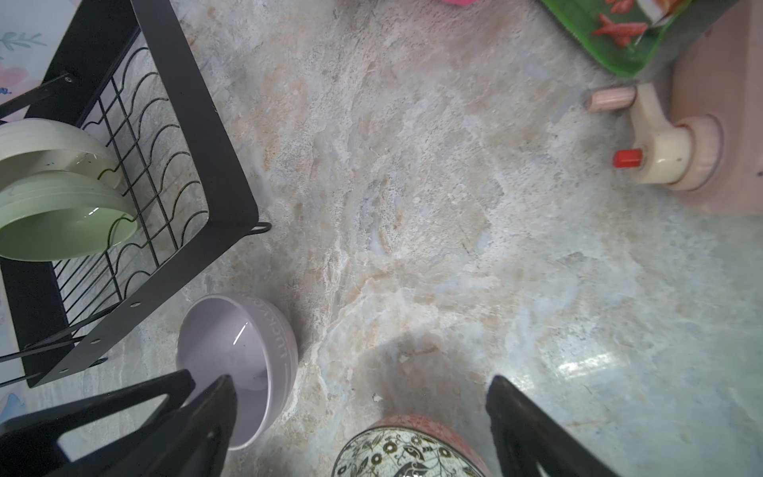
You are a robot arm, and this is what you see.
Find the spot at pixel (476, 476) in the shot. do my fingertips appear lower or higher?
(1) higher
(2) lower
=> 1
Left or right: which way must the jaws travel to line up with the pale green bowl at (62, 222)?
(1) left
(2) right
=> 1
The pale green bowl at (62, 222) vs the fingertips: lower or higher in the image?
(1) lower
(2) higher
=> 2
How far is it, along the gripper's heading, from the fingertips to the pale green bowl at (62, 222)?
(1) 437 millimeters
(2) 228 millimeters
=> 2
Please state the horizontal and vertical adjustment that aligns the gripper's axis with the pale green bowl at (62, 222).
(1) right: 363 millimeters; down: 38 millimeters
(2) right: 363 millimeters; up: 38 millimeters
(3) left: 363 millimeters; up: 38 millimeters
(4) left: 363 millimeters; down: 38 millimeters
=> 4
